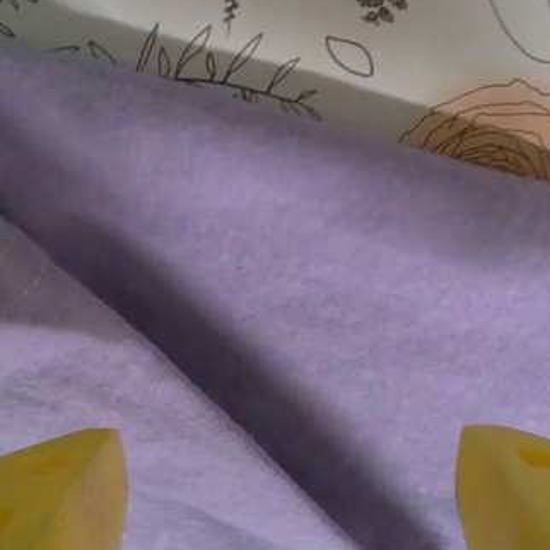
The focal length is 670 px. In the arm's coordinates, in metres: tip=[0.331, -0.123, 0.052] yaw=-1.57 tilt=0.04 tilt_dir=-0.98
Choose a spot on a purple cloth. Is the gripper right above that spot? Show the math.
Purple cloth: at (46, 246)
Where the gripper would land: (282, 317)
Error right in the image ≈ -0.040 m
Error up in the image ≈ 0.019 m
Image right, in the arm's axes = (cos(yaw), sin(yaw)) = (cos(-1.57), sin(-1.57)) = (0.001, -1.000)
Image up, in the arm's axes = (-sin(yaw), cos(yaw)) = (1.000, 0.001)
Move = error right * image right + error up * image up = -0.040 * (0.001, -1.000) + 0.019 * (1.000, 0.001) = (0.019, 0.040) m
Goal = tip + move = (0.331, -0.123) + (0.019, 0.040) = (0.350, -0.083) m
Distance to move = sqrt(0.019^2 + 0.040^2) = 0.044 m
Lined up (within 0.02 m)? 0.044 >= 0.02, so no
